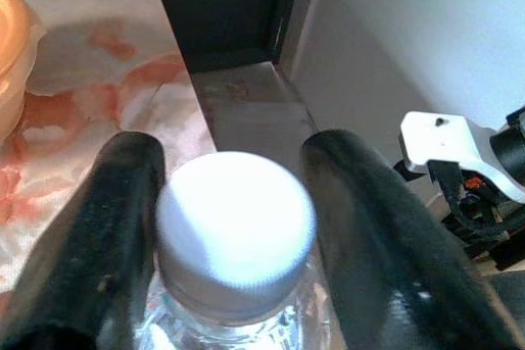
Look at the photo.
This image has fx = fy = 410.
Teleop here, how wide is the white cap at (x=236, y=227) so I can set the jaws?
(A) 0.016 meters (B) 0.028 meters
(B) 0.028 meters

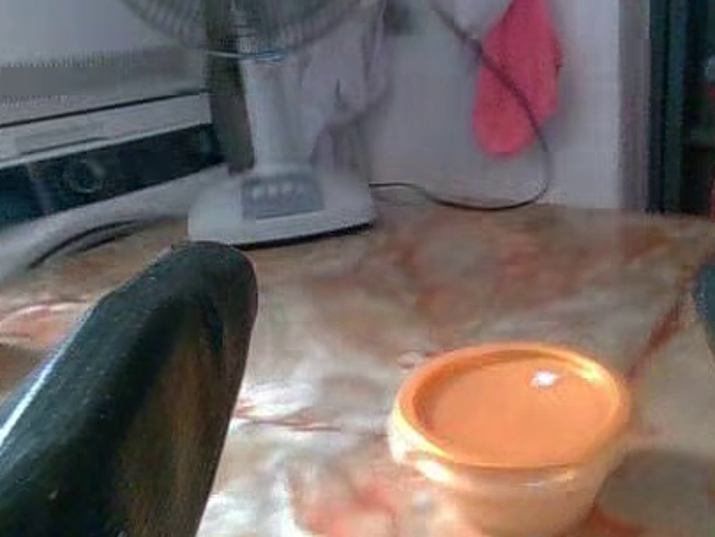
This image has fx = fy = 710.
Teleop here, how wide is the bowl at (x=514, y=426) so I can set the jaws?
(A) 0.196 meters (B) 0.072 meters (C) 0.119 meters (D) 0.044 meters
(C) 0.119 meters

